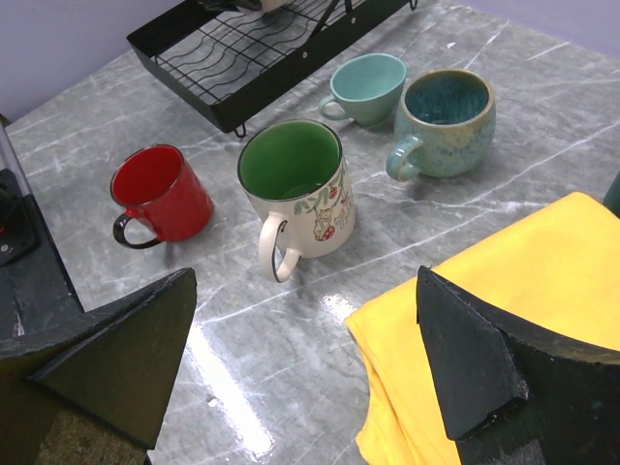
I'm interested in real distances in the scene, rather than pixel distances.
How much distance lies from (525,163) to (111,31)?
0.791 m

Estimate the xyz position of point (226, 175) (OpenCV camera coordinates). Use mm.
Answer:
(-123, -74, 512)

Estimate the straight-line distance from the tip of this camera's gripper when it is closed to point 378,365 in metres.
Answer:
0.203

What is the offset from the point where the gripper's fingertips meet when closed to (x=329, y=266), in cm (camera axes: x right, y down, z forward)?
(1.9, 2.0, 26.1)

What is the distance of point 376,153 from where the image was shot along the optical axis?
18.90 inches

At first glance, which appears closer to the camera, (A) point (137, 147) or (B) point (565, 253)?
(B) point (565, 253)

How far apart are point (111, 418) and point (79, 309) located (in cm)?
43.0

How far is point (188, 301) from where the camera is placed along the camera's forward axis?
0.458 feet

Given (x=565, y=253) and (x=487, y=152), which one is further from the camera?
(x=487, y=152)

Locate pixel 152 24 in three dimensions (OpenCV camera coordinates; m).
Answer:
(-0.276, -0.345, 0.631)

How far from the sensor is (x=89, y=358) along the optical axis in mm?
81

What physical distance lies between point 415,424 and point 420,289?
0.203m

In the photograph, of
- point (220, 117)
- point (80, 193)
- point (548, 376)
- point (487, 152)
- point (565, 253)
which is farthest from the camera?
point (80, 193)

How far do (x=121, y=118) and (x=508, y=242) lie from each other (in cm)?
61.1

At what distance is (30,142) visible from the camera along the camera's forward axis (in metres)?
0.652

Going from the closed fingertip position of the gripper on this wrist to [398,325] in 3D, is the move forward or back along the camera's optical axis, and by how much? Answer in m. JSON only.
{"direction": "forward", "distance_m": 0.185}

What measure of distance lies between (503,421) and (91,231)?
554mm

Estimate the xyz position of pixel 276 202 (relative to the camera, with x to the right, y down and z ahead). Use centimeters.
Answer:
(-3.5, -2.4, 33.1)

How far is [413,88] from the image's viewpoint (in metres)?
0.414

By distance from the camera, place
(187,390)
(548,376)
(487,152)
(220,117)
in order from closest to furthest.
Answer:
(548,376) < (187,390) < (487,152) < (220,117)

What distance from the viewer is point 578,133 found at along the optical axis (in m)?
0.435

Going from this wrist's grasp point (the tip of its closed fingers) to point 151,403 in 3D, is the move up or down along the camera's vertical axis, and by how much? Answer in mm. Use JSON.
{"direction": "down", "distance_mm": 32}

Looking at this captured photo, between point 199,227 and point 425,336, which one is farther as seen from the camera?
point 199,227

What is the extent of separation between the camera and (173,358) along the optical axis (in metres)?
0.126

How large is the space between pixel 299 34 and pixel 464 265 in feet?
1.658

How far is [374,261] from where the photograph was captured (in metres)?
0.403

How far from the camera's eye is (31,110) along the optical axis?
2.454 feet
